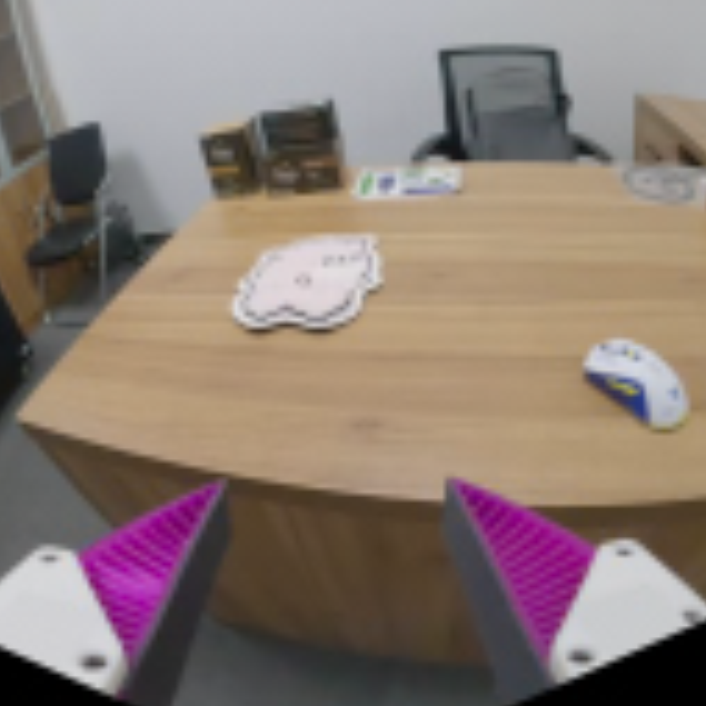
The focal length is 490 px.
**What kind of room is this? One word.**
Office

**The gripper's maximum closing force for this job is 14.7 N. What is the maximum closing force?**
The maximum closing force is 14.7 N.

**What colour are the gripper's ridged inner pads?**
Bright magenta-purple

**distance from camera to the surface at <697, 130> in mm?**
960 millimeters.

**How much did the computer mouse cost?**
The photo can't show what the mouse cost.

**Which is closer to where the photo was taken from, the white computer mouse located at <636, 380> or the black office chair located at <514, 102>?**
The white computer mouse.

